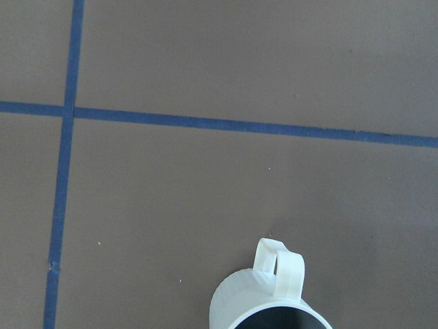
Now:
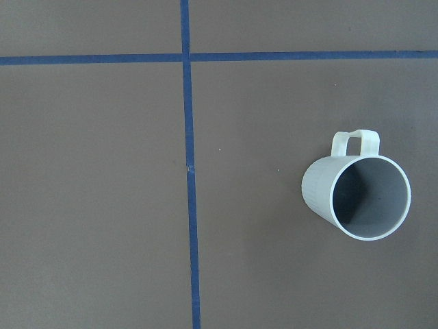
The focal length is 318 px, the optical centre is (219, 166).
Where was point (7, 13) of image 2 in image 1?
out of view
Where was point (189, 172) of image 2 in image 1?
[51, 272]
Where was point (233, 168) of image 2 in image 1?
[114, 271]
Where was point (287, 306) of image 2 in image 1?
out of view
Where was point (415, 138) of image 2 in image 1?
[375, 251]
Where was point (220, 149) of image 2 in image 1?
[99, 243]
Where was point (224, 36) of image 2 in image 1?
[125, 90]
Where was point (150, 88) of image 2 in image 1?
[12, 149]
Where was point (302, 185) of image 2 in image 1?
[210, 307]
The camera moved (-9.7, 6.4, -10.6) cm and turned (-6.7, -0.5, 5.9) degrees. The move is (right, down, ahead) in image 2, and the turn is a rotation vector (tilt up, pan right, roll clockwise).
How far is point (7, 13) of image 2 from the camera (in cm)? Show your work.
Match in image 1: out of view, so can't triangulate
Depth by eye ≈ 36.7 cm
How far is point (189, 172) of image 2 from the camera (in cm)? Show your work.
Match in image 1: (51, 272)
Lens distortion: small
With the camera's turn undone = (51, 272) rotated by (6.7, 0.5, -5.9) degrees = (70, 247)
Disparity in x = 70 − 189 = -119 px
Pixels from centre = 70 − 219 = -149 px
Depth = (focal length × move right − pixels from centre × move ahead) / disparity = (318 × (-9.7) − (-149) × (-10.6)) / (-119) = (-3084.6 − 1579.4) / (-119) = -4664 / (-119) = 39.2 cm
